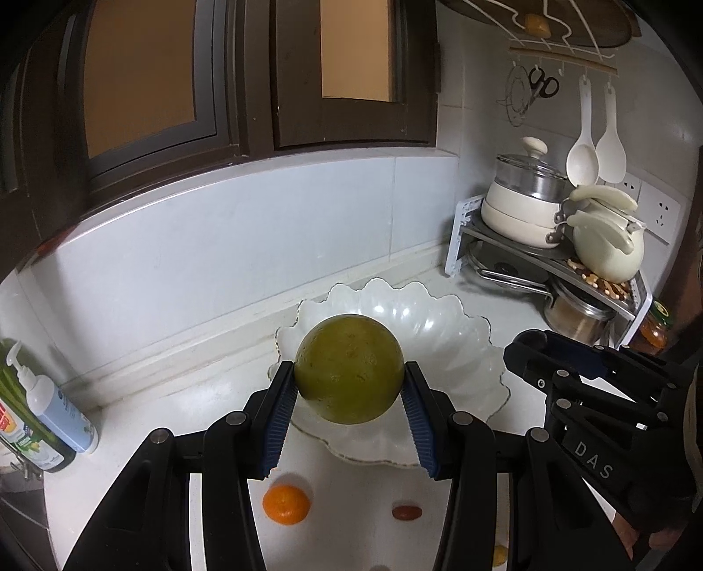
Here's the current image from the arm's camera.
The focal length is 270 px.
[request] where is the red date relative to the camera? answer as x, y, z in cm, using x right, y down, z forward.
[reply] [5.7, 21.0, 19.9]
